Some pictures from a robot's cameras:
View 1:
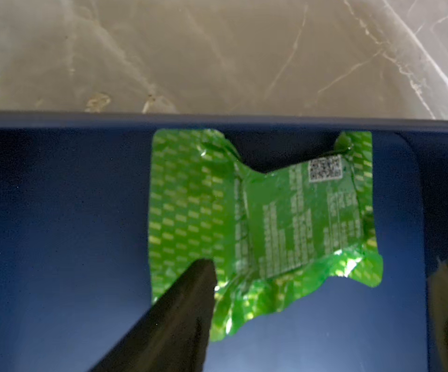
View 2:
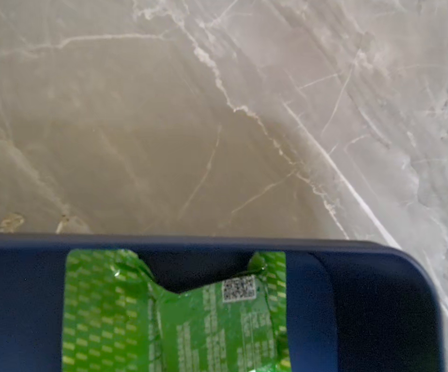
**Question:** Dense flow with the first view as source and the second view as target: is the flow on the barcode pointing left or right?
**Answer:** left

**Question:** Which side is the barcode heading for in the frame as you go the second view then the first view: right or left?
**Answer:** right

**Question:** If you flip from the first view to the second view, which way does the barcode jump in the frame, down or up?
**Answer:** down

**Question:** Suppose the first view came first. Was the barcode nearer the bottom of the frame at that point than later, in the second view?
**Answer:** no

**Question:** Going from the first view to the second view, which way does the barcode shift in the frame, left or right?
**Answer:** left

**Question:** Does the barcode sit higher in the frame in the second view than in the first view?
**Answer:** no

